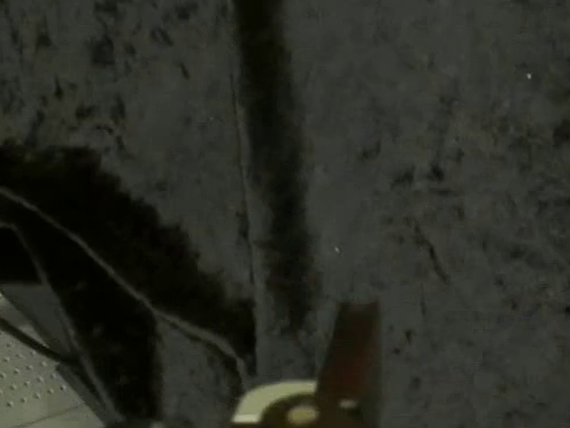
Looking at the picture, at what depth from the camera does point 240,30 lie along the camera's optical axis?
408 millimetres

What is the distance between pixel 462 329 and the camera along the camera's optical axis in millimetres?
361

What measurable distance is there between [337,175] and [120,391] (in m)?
0.15

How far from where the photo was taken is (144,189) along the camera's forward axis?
17.37 inches

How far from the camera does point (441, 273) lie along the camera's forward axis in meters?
0.36

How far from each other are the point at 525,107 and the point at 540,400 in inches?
4.91

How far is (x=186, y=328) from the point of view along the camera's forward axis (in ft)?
1.35

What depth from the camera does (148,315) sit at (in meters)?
0.43

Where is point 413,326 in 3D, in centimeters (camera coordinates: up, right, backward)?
(-5.0, 5.7, -37.2)

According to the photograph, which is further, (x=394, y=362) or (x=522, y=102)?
(x=394, y=362)

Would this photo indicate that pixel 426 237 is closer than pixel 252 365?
Yes

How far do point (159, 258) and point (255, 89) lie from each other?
97 millimetres

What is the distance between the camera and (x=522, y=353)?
348 millimetres

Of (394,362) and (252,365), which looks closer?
(394,362)

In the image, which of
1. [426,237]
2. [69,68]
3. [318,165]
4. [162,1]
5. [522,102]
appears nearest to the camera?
[522,102]

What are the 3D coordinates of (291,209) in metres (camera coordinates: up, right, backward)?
(0.002, 0.004, -0.399)

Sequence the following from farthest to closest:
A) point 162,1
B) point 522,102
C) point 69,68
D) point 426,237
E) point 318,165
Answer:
point 69,68 > point 162,1 > point 318,165 > point 426,237 > point 522,102

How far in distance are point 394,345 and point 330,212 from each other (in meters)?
0.07

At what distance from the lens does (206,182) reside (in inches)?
16.68

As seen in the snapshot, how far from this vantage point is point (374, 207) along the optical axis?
0.38m

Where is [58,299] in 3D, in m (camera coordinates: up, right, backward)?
(-0.040, -0.103, -0.419)

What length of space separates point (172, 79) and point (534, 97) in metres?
0.18

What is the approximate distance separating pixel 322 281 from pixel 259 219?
4.2cm
